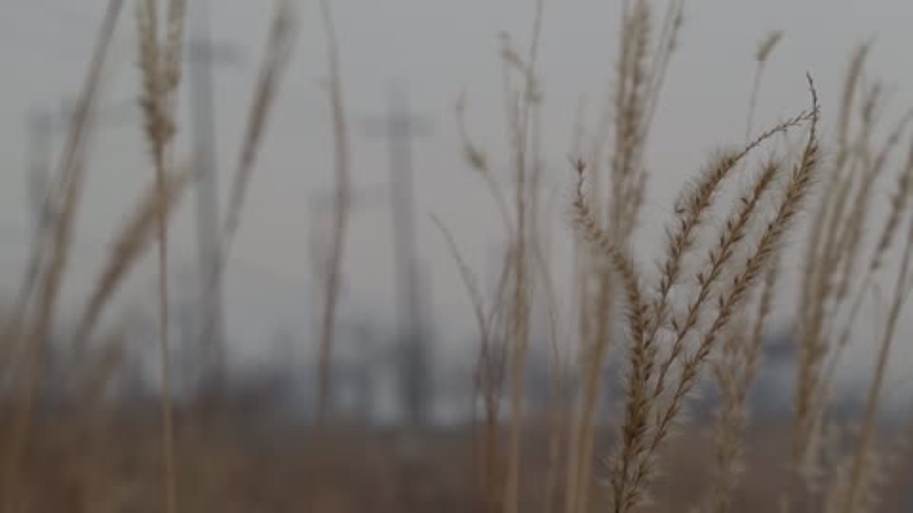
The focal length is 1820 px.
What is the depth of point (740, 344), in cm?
181.1
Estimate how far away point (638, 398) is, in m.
1.310
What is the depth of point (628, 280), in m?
1.311
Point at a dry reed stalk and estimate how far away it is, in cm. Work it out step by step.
Pixel: (128, 251)
Endpoints: (75, 350), (185, 168)
Span in the image = √((185 - 75)² + (350 - 168)²) = 213 px
True span ≈ 23.0 cm
Depth = focal length × true span / span in the image = 1820 × 23.0 / 213 = 196.5 cm
